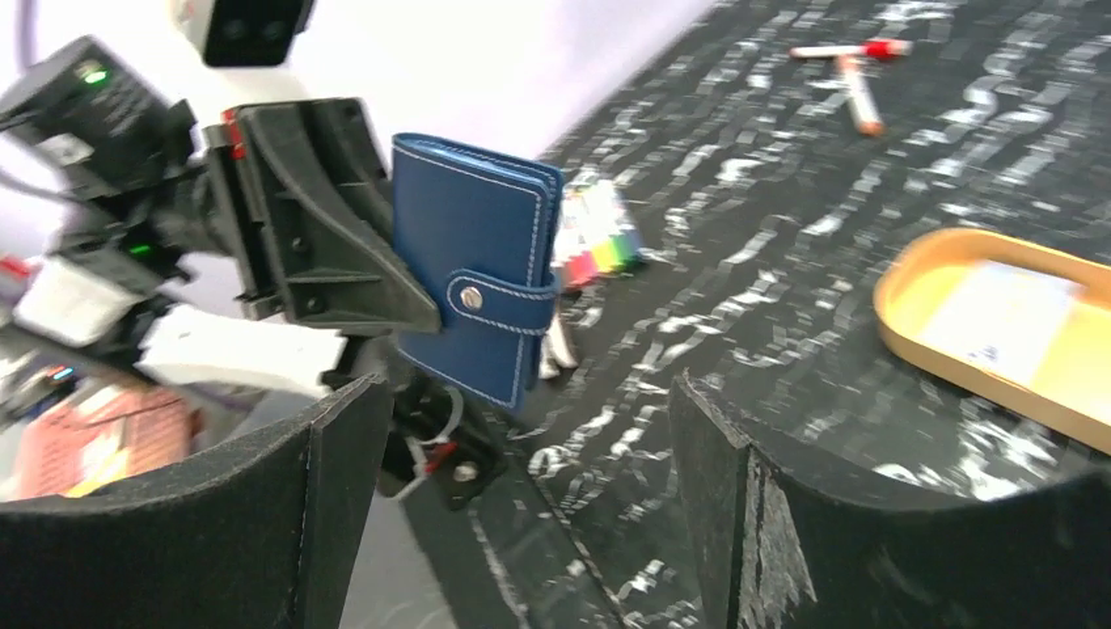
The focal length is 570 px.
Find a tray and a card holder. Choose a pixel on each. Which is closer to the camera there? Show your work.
Tray: pixel (1059, 389), depth ≈ 35.7 cm
Card holder: pixel (476, 197), depth ≈ 21.4 cm
Depths: 21.4 < 35.7
Closer to the camera: card holder
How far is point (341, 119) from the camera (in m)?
0.265
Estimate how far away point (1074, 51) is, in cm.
49.0
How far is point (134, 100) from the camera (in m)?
0.267
